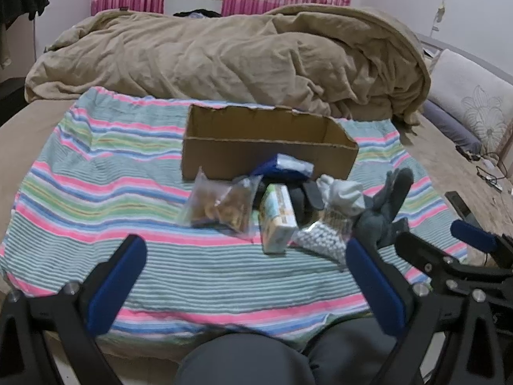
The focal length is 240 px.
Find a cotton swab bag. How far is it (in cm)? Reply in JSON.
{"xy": [320, 237], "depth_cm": 25.4}
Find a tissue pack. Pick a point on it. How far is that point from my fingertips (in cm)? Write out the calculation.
Where the fingertips would meet: at (244, 233), depth ≈ 13.1 cm
Tissue pack: at (277, 221), depth ≈ 22.7 cm
Ahead = object depth - fingertip depth = 22.7 - 13.1 = 9.6 cm
Right of the fingertips ≈ 3.2 cm
Down from the fingertips ≈ 1.4 cm
Straight-line distance = √(ahead² + right² + down²) = √(9.6² + 3.2² + 1.4²) = 10.2 cm
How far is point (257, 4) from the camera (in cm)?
224.9
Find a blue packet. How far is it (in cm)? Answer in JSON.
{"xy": [285, 166], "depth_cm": 26.3}
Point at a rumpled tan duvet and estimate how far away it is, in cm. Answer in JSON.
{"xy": [246, 50], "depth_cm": 53.4}
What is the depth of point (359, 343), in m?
0.17
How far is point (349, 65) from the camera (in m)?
0.55
